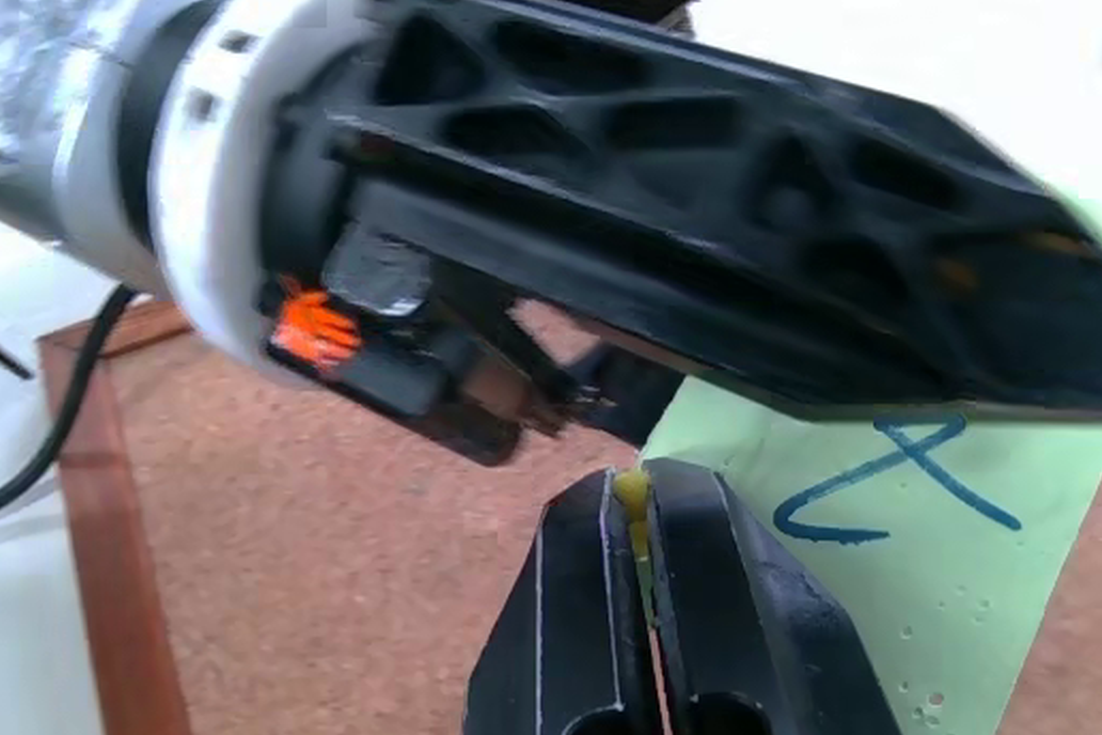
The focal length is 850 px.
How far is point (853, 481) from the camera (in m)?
0.101
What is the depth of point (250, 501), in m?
0.223
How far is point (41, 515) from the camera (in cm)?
22.6
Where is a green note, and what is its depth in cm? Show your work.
Pixel: (942, 595)
Edges: (647, 444), (1042, 613)
Size in pixels = sqrt((1042 - 647)^2 + (613 - 444)^2) = 430 px
Real size ≈ 5.3 cm
Depth = focal length * real size / size in pixels = 850 * 5.3 / 430 = 10.5 cm
